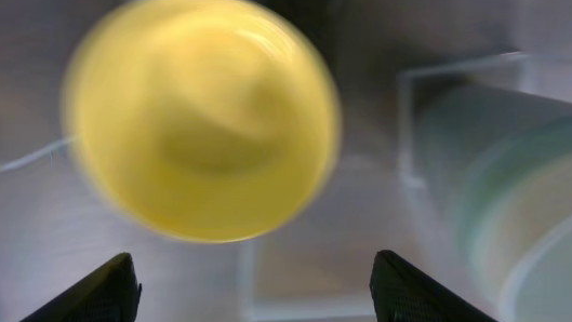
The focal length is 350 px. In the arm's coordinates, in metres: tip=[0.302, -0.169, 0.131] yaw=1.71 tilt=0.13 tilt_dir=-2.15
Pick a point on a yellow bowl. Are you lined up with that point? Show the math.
Yellow bowl: pixel (200, 109)
Where the gripper would land: (274, 141)
Offset right in the picture ~ -0.041 m
Offset up in the picture ~ 0.016 m
Picture right, in the arm's axes = (cos(yaw), sin(yaw)) = (cos(1.71), sin(1.71)) = (-0.139, 0.990)
Picture up, in the arm's axes = (-sin(yaw), cos(yaw)) = (-0.990, -0.139)
Move = offset right * picture right + offset up * picture up = -0.041 * (-0.139, 0.990) + 0.016 * (-0.990, -0.139) = (-0.010, -0.043) m
New position = tip + move = (0.302, -0.169) + (-0.010, -0.043) = (0.292, -0.212) m
Length of the move = sqrt((-0.010)**2 + (-0.043)**2) = 0.044 m
Lined up (within 0.02 m)? 0.044 >= 0.02, so no
